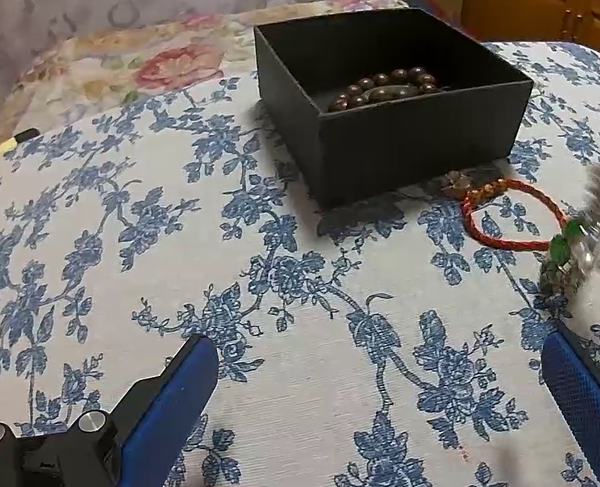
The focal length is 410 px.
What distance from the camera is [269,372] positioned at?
152mm

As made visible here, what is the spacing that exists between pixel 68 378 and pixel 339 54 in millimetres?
259

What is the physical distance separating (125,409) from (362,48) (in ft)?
0.886

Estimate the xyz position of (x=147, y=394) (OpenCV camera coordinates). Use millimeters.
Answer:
(-38, 36, 89)

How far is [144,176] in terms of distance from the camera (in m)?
0.233

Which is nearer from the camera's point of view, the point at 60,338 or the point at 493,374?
the point at 493,374

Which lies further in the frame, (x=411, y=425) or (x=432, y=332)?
(x=432, y=332)

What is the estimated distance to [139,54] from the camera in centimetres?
105.5

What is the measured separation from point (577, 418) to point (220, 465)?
11.6cm

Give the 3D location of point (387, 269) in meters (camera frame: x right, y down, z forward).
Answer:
(0.039, 0.012, 0.179)

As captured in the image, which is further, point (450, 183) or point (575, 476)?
point (450, 183)

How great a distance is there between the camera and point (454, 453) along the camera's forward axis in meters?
0.124

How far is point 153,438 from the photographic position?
8.0 cm

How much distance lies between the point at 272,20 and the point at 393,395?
125.4 centimetres

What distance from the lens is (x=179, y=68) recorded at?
96.5 cm

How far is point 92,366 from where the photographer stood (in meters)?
0.156

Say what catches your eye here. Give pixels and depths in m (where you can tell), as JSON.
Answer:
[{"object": "green pendant", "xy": [562, 244]}, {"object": "blue-flowered cloth", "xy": [315, 300], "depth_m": 0.172}, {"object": "brown bead bracelet", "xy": [382, 89]}, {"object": "red cord bracelet", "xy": [510, 213]}, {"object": "black box", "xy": [414, 141], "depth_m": 0.187}]

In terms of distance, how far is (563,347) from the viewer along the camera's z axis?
0.284 feet
